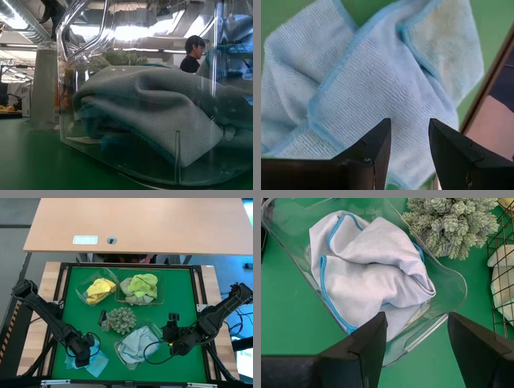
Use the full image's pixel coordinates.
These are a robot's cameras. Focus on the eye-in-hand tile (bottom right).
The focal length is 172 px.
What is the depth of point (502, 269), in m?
0.339
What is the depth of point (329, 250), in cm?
25.8
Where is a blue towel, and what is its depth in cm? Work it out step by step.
Pixel: (371, 267)
Endpoints: (326, 215), (407, 323)
Size in the image = sqrt((407 - 326)^2 + (323 - 215)^2) = 135 px
Real size ≈ 21.6 cm
Distance = focal length * real size / size in the image = 172 * 21.6 / 135 = 27.5 cm
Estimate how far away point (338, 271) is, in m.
0.241
